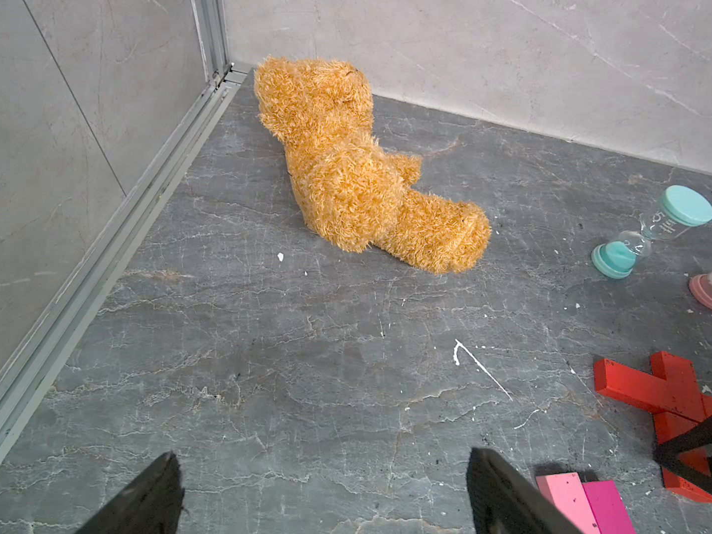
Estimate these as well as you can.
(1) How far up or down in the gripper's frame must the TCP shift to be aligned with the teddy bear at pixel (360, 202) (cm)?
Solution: 3.6 centimeters up.
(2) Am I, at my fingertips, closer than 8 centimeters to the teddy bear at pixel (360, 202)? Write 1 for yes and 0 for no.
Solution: 0
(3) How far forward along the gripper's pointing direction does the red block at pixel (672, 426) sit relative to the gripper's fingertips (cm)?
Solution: Approximately 14.9 centimeters.
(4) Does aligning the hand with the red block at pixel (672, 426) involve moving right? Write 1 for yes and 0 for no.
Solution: 1
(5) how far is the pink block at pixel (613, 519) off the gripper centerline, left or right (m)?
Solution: 0.218 meters right.
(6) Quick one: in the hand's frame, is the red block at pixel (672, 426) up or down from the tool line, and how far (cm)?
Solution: 14.9 centimeters down.
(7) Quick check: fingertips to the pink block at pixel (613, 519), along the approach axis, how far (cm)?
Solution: Approximately 8.9 centimeters.
